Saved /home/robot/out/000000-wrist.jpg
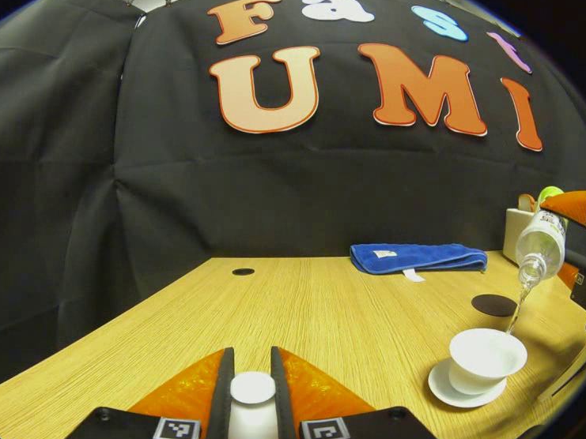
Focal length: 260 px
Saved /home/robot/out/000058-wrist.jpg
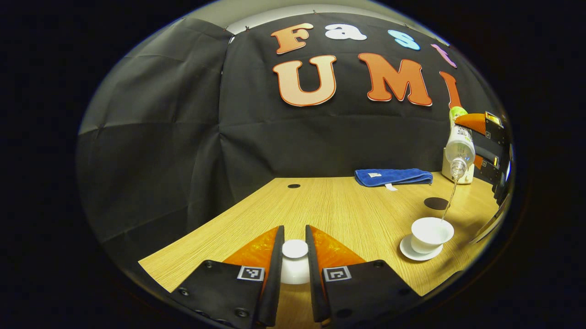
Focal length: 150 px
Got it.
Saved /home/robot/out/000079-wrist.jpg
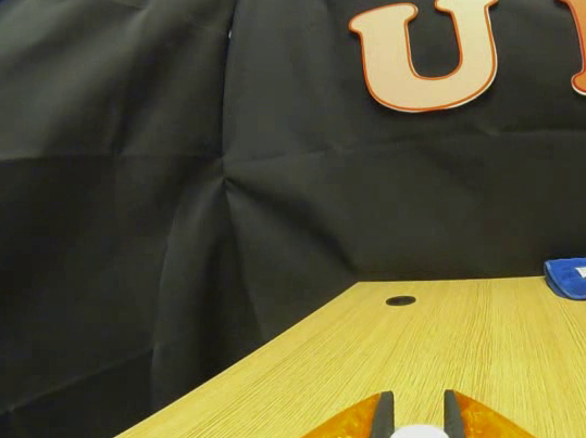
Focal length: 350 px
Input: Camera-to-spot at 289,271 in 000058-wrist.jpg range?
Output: 0.080 m.
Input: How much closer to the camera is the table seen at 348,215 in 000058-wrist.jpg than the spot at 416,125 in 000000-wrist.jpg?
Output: 0.253 m.
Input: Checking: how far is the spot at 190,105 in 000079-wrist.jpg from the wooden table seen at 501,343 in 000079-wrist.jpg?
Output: 0.753 m.
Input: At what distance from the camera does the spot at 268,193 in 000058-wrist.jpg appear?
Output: 0.567 m.
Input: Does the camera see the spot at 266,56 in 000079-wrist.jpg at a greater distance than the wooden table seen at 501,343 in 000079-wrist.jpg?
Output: Yep.
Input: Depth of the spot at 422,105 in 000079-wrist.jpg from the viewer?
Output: 0.643 m.
